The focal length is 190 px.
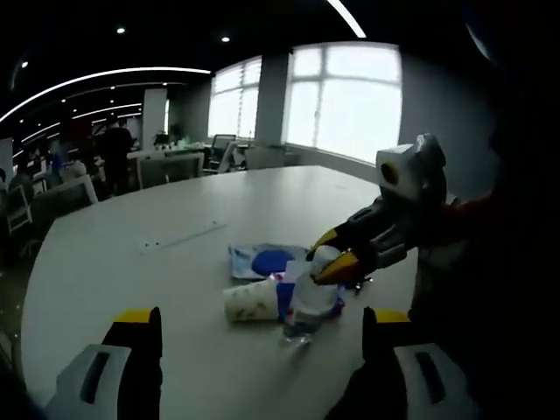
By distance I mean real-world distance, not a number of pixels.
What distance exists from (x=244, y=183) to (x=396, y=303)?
691 millimetres

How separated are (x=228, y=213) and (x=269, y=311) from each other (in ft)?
1.144

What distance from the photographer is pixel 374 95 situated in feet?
6.064

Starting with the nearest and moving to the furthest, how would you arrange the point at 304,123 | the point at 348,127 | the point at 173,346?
the point at 173,346, the point at 348,127, the point at 304,123

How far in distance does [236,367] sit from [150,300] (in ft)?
0.626

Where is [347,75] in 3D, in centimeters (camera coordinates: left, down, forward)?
(-113.6, -220.4, 197.2)

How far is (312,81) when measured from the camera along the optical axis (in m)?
2.403

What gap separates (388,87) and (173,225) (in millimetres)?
2825

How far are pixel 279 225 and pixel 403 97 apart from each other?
2382 millimetres

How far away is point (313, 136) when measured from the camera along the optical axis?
2.790 m

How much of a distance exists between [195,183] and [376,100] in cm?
259.0

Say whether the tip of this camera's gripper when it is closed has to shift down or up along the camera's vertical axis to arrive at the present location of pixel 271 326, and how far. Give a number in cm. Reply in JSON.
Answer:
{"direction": "down", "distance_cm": 12.1}

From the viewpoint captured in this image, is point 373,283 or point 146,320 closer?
point 146,320

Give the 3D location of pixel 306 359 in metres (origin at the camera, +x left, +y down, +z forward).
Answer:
(-0.053, 0.210, 0.225)

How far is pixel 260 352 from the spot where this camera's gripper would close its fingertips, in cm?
17.9

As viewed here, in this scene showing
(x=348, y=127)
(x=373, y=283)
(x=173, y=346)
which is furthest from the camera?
(x=348, y=127)

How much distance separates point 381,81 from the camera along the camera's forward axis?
5.472ft

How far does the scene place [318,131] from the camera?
8.845 feet

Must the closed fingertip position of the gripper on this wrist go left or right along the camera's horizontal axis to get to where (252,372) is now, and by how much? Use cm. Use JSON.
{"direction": "left", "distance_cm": 2.6}

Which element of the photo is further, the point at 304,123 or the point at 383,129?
the point at 304,123

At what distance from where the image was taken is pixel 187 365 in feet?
0.612

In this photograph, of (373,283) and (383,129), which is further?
(383,129)

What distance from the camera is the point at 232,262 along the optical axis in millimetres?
376

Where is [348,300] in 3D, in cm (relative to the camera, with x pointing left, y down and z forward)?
(-15.5, 15.9, 33.1)

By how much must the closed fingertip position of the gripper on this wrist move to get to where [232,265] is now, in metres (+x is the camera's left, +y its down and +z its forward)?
(0.080, 0.039, 0.248)

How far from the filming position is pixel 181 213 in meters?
0.507

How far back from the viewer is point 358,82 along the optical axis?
6.299 feet
